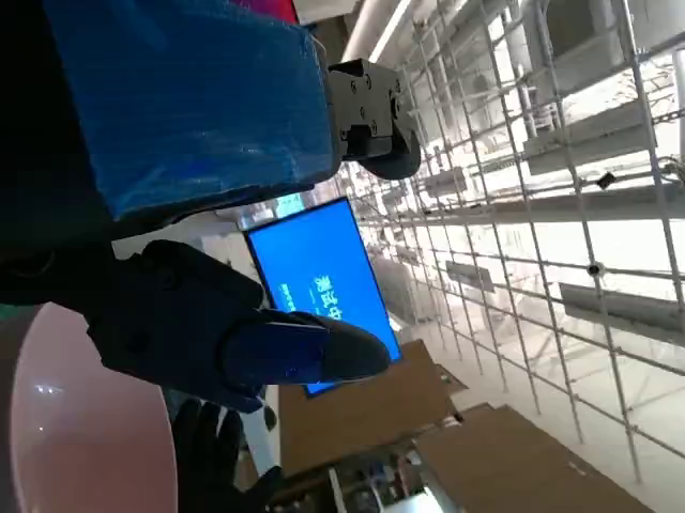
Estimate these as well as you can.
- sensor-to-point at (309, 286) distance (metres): 1.4
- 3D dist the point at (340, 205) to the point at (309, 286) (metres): 0.3
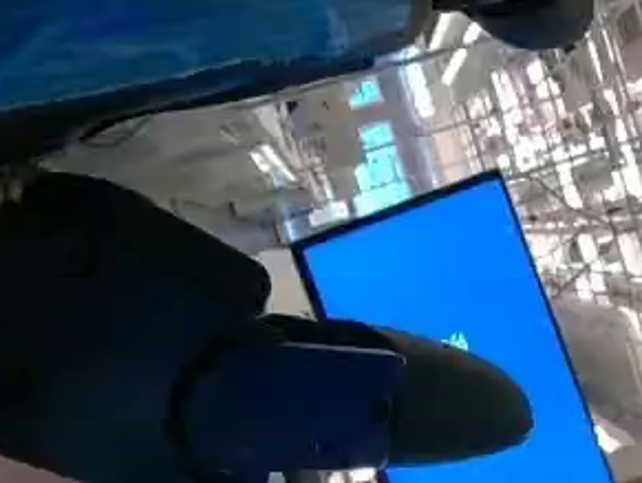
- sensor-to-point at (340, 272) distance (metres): 1.4
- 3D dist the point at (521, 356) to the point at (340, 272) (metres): 0.3
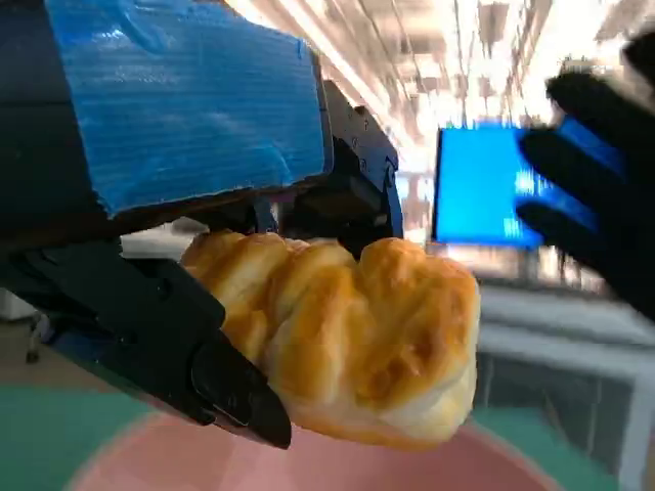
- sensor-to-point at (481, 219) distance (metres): 1.1
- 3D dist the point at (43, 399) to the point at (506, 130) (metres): 1.2
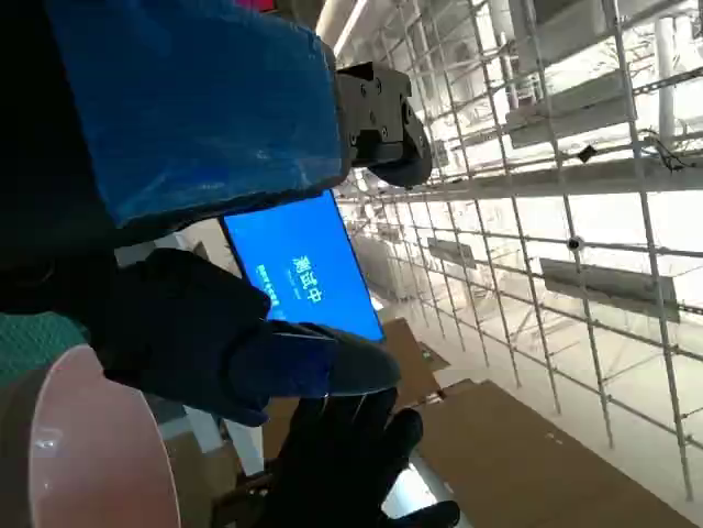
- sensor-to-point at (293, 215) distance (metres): 1.3
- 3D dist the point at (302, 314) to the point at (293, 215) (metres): 0.3
